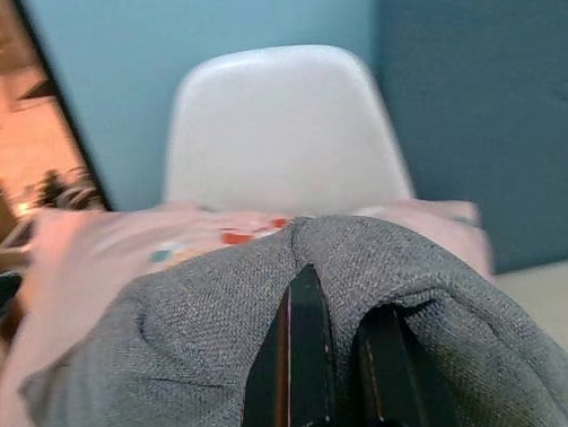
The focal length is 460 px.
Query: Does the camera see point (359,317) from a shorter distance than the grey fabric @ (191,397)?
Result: Yep
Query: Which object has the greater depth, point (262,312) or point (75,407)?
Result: Point (75,407)
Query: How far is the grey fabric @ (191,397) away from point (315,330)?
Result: 54 mm
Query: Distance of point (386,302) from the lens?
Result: 87 mm
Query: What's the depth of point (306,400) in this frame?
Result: 69 mm
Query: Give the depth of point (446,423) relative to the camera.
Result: 67 mm
